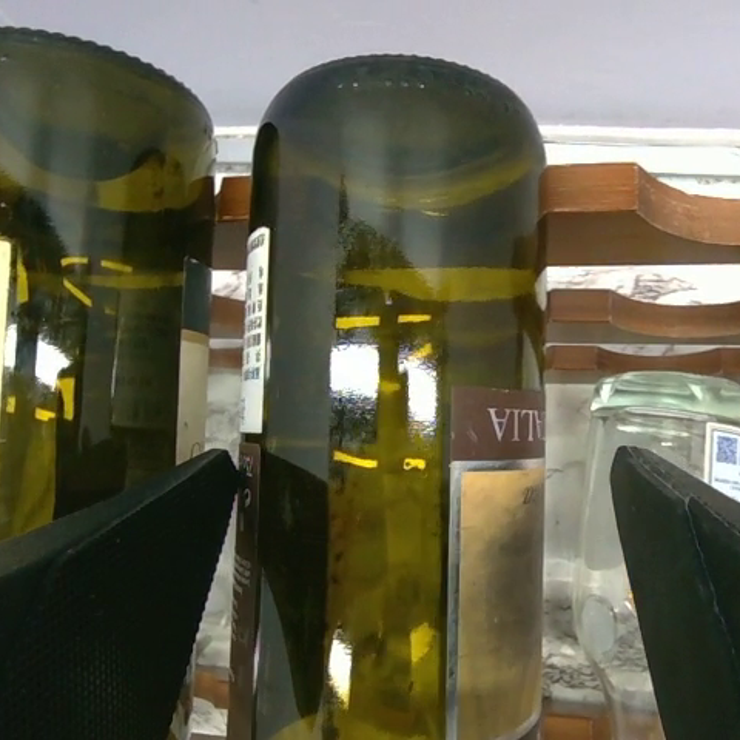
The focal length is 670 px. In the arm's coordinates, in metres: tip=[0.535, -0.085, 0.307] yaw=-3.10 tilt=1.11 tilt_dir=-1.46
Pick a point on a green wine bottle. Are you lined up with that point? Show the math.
Green wine bottle: at (396, 372)
Spot straight below the gripper: (422, 462)
Gap right in the picture ≈ -0.002 m
Gap up in the picture ≈ 0.016 m
Picture right, in the arm's axes = (cos(yaw), sin(yaw)) = (cos(-3.10), sin(-3.10)) = (-0.999, -0.042)
Picture up, in the arm's axes = (-sin(yaw), cos(yaw)) = (0.042, -0.999)
Move = gap right × picture right + gap up × picture up = -0.002 × (-0.999, -0.042) + 0.016 × (0.042, -0.999) = (0.003, -0.016) m
Target = tip + move = (0.535, -0.085) + (0.003, -0.016) = (0.538, -0.101) m
Distance to move = √(0.003² + (-0.016)²) = 0.016 m
Lined up (within 0.02 m)? 0.016 < 0.02, so yes
